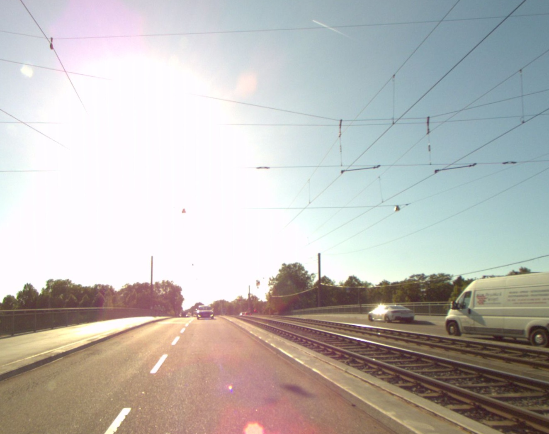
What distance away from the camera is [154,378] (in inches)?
299

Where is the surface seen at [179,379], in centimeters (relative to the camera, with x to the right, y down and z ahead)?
(-209, 351, 759)

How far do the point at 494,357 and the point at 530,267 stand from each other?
299ft

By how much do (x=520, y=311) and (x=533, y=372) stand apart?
631cm

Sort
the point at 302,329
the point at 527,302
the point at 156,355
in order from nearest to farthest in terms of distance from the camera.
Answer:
the point at 156,355 → the point at 527,302 → the point at 302,329

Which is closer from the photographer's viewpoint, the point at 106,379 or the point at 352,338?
the point at 106,379

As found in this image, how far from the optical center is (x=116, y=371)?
837 centimetres

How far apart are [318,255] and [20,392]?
67.3 m

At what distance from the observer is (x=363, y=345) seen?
12.2m

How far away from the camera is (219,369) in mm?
8719

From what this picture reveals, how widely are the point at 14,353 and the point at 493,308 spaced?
16.5m

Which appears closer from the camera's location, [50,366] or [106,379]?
[106,379]

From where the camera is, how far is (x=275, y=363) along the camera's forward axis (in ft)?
31.4

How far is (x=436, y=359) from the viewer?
959 cm

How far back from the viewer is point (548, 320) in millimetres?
12799

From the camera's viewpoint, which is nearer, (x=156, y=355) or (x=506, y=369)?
(x=506, y=369)

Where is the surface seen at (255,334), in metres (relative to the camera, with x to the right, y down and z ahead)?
(-0.92, 5.16, 16.34)

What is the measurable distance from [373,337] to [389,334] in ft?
7.54

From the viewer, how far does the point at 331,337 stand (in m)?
14.9

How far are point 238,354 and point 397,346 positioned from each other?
4711 mm

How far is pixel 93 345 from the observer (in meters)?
13.2

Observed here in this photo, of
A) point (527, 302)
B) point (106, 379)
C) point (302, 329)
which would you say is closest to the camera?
point (106, 379)

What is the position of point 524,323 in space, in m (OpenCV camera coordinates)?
(7.86, 3.56, 13.55)
